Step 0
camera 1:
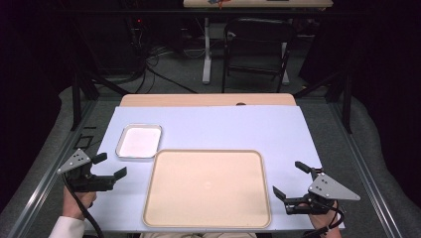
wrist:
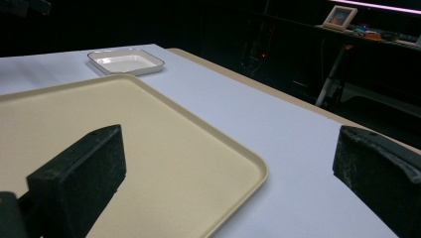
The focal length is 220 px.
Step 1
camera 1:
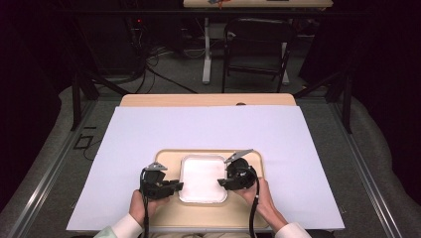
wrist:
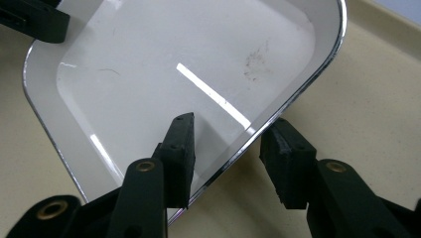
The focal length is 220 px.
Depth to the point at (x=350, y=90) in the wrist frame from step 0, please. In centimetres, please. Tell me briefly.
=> I'd say 136.7cm.
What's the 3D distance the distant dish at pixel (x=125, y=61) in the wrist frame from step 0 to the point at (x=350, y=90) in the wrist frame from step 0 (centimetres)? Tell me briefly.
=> The distance is about 137.4cm.
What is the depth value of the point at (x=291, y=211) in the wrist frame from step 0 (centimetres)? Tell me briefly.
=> Roughly 24.4cm from the viewpoint.
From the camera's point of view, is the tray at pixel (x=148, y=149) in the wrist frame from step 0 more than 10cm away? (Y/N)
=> Y
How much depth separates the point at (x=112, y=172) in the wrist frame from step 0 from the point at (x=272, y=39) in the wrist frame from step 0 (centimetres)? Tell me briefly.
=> Just about 184.8cm.
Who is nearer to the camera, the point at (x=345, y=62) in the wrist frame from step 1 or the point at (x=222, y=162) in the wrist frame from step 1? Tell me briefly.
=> The closer one is the point at (x=222, y=162) in the wrist frame from step 1.
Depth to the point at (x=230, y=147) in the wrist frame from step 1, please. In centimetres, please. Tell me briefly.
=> Looks like 10.0cm.
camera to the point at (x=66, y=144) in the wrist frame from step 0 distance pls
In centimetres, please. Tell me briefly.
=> Looks like 28.3cm.
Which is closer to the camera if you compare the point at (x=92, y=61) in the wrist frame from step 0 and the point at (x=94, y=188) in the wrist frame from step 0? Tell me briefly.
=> The point at (x=94, y=188) in the wrist frame from step 0 is closer to the camera.
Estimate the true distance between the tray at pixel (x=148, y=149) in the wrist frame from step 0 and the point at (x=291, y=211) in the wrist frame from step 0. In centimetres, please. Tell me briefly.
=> Somewhere around 19.6cm.
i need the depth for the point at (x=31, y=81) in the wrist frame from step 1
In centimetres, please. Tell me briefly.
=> The camera is 15.3cm from the point at (x=31, y=81) in the wrist frame from step 1.
